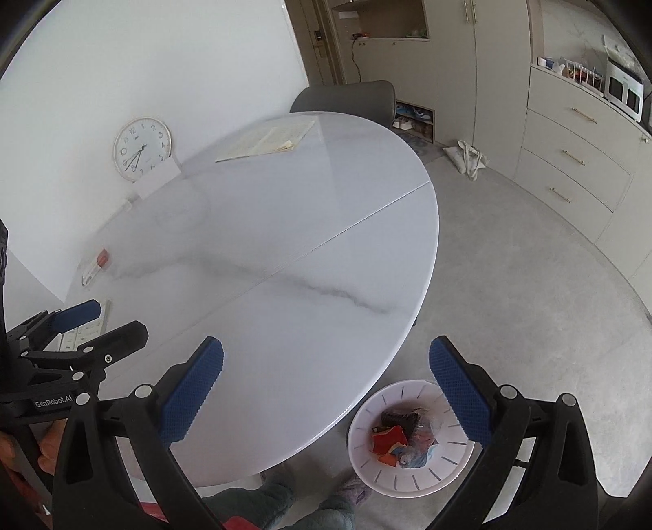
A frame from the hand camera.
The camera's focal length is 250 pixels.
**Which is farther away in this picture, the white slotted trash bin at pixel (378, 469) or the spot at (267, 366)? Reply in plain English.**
Looks like the white slotted trash bin at pixel (378, 469).

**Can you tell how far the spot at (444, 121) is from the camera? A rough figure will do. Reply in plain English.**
I'd estimate 162 centimeters.

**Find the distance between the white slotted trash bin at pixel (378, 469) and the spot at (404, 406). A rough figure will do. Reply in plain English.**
My estimate is 18 centimeters.

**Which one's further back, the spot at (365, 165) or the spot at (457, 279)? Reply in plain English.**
Probably the spot at (457, 279).

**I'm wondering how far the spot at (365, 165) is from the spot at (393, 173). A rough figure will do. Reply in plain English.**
Looks like 7 centimeters.

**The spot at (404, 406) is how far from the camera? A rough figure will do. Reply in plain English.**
Somewhere near 55 centimeters.

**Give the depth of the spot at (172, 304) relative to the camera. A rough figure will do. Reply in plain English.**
It's 40 centimeters away.

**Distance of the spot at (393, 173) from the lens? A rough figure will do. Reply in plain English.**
49 centimeters, roughly.

